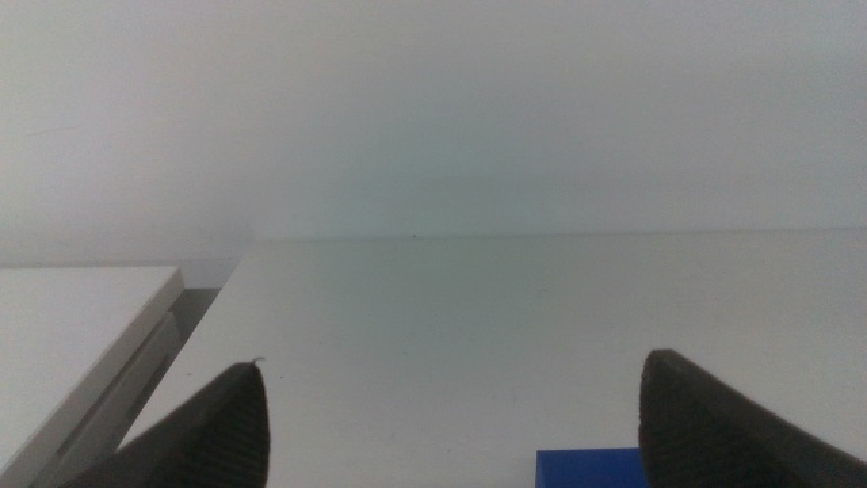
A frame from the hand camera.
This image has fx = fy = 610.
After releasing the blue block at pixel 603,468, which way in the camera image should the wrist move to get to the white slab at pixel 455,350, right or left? Left
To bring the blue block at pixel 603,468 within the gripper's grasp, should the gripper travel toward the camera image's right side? Yes
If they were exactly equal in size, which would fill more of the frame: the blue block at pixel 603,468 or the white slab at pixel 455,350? The blue block
